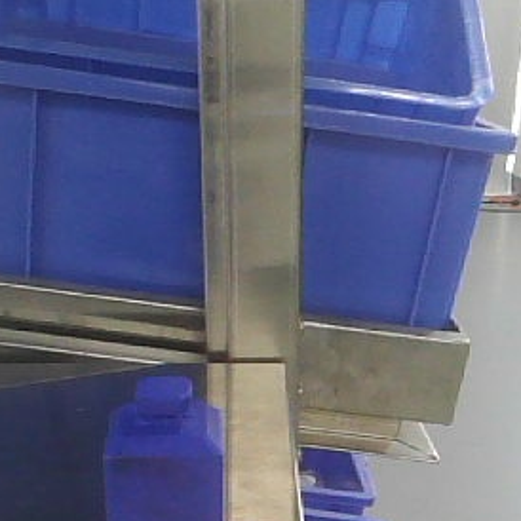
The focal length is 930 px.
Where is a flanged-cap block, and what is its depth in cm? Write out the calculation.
Position in the image: (168, 487)
Edges: (105, 488), (223, 488)
Size in pixels = 223 − 105 = 118 px
Physical size ≈ 4.5 cm
Depth = focal length × physical size / size in pixels = 930 × 4.5 / 118 = 35.5 cm
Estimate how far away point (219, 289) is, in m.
0.628
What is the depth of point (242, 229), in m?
0.608
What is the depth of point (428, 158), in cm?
65.5
